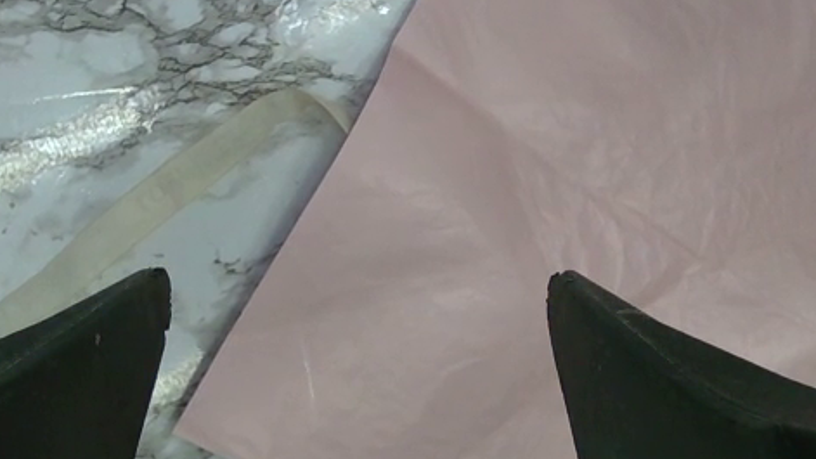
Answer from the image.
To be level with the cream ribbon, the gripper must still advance 16.2 cm.
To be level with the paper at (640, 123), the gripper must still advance 28.1 cm.
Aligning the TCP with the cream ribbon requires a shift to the left.
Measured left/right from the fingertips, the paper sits 19.5 cm right.
